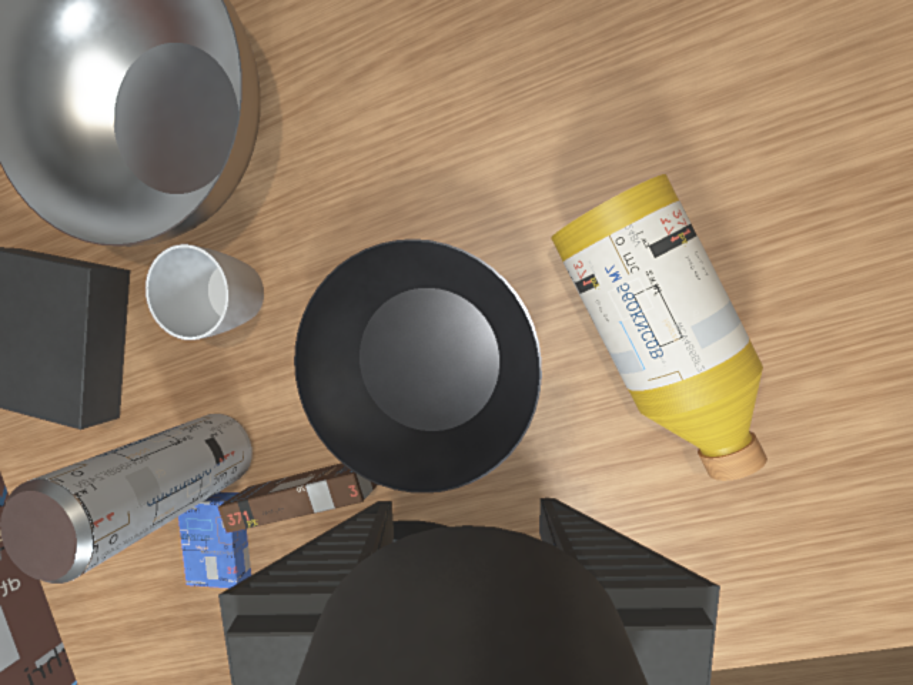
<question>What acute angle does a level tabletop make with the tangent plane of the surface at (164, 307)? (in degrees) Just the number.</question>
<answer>86</answer>
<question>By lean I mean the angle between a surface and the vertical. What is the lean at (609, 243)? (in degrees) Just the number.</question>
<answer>71</answer>
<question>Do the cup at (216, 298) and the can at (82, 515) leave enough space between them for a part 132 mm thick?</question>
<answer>No</answer>
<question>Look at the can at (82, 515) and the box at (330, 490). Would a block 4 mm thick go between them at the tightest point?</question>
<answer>Yes</answer>
